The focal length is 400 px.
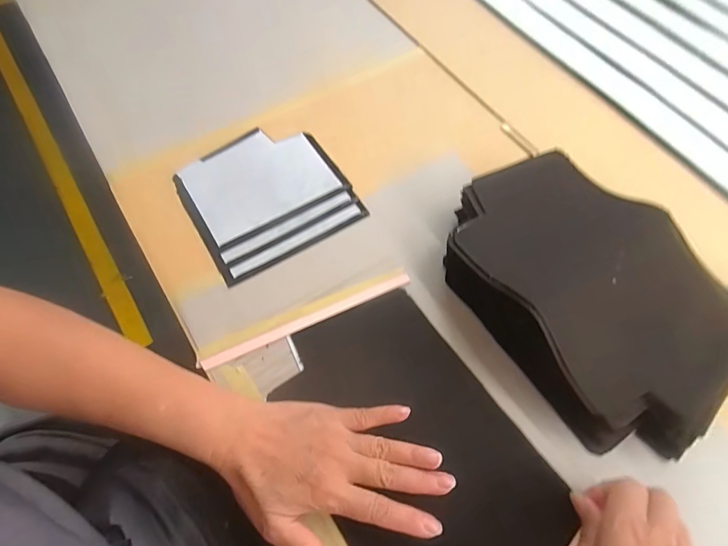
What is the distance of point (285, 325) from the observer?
0.39 metres

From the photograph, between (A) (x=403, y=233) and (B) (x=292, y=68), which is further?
(B) (x=292, y=68)

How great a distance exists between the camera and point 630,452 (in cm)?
35.2

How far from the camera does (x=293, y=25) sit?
1.01 metres

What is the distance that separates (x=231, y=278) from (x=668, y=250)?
0.42 metres

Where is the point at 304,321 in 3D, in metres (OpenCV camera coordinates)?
(-0.058, 0.048, 0.389)

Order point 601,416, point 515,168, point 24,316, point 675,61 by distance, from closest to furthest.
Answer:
point 24,316
point 601,416
point 515,168
point 675,61

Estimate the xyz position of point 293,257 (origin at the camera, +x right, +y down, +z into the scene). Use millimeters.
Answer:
(-75, -17, 421)

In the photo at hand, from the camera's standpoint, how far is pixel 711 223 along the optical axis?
1.511 feet

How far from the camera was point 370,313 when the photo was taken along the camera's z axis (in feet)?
1.52

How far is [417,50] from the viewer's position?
565mm

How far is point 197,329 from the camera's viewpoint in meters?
0.38

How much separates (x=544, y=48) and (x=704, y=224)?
0.34 meters

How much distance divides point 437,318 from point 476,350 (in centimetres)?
4.8

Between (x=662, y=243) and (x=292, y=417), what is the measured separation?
37.4 centimetres

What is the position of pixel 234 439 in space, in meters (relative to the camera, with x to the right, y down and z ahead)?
(-0.098, 0.126, 0.300)

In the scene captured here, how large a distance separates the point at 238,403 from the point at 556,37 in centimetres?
66.1

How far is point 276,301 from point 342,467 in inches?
6.66

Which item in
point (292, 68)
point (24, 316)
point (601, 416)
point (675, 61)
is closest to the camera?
point (24, 316)

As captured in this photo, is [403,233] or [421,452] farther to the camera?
[403,233]

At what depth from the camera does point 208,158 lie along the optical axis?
18.65 inches

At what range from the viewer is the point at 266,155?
0.48 metres
